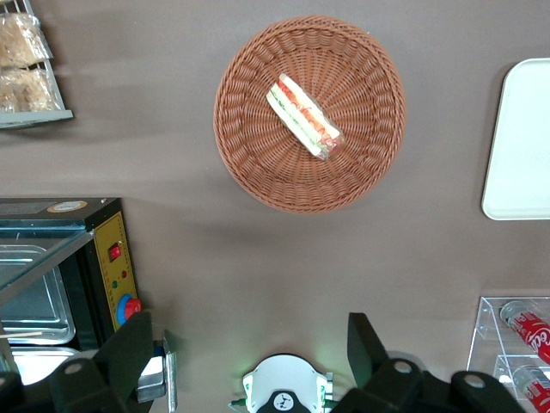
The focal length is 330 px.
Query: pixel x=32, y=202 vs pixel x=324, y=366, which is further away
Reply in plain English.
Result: Looks like pixel x=324, y=366.
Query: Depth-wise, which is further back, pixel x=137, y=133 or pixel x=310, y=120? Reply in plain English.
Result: My answer is pixel x=137, y=133.
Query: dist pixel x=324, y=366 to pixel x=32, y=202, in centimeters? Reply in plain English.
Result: It comes to 67.0 cm.
